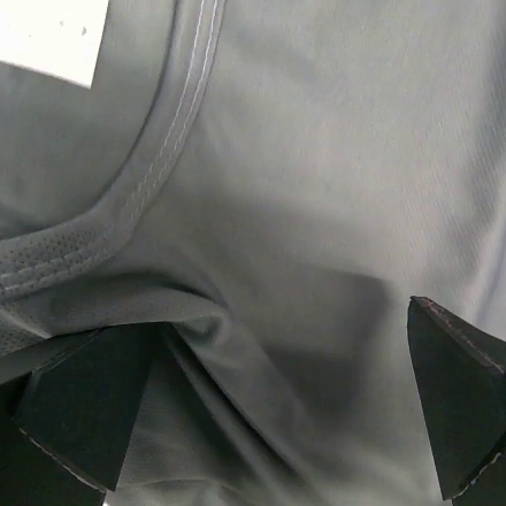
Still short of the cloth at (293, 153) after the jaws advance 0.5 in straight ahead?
yes

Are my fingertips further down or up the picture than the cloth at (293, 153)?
down

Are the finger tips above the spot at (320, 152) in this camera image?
no

